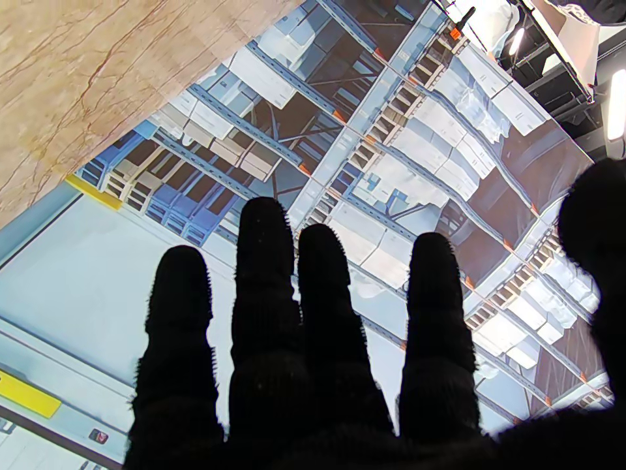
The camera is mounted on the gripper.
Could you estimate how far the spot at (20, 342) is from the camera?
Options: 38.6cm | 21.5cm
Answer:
38.6cm
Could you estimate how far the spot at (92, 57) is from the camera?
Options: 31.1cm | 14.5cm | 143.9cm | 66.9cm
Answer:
31.1cm
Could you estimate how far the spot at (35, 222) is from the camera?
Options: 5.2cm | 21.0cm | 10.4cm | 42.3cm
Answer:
42.3cm
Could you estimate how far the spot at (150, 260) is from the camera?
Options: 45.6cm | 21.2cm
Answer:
45.6cm
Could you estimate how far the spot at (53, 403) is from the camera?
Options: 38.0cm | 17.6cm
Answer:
38.0cm
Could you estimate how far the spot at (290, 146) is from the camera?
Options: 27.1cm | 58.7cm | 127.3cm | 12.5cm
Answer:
58.7cm
